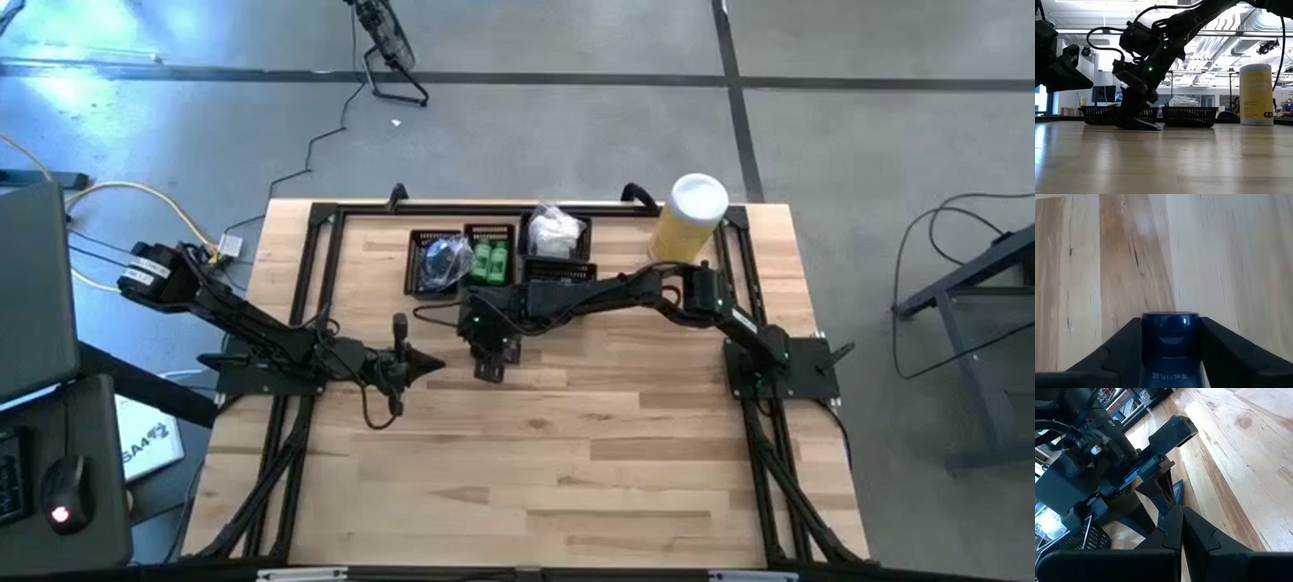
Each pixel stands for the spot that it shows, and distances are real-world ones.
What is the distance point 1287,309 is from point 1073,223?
13.5 centimetres

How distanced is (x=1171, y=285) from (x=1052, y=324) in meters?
0.07

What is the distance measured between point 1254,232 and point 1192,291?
51 mm

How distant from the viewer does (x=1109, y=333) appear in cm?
12.0

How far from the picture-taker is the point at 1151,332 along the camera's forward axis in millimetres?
94

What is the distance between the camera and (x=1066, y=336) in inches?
4.71

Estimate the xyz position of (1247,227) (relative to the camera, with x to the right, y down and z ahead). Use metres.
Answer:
(0.049, -0.038, 0.130)

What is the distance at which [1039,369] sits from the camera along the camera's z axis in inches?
4.59

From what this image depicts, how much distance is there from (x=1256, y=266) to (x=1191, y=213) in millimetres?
49

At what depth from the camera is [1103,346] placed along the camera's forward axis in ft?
0.24

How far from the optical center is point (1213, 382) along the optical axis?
0.09 m

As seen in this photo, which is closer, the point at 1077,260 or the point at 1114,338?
the point at 1114,338

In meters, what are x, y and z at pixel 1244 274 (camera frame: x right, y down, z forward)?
(0.045, -0.009, 0.125)

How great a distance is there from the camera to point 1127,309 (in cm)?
12.2

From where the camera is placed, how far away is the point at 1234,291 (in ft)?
0.40

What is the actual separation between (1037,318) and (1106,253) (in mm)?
54

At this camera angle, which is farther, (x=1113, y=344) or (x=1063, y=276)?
(x=1063, y=276)

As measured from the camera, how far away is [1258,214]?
0.13m

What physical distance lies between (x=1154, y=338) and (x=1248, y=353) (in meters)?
0.04

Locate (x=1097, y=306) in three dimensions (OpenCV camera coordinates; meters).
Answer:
(-0.038, 0.009, 0.123)

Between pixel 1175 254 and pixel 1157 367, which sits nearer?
pixel 1157 367
